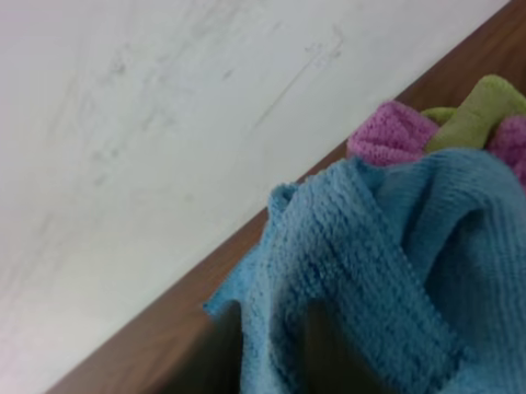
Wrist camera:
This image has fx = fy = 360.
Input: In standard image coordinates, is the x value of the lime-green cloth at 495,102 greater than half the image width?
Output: yes
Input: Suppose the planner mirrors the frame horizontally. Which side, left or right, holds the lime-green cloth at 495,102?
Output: left
